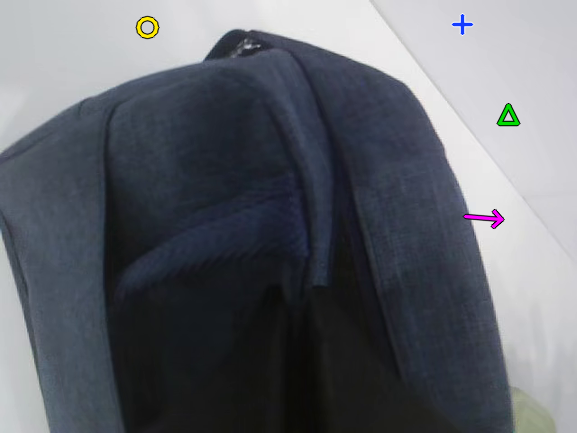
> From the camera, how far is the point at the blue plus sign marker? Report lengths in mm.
424
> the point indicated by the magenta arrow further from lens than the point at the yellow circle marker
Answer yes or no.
yes
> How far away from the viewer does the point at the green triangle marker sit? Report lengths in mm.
499
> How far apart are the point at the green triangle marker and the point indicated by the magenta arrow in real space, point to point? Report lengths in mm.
139
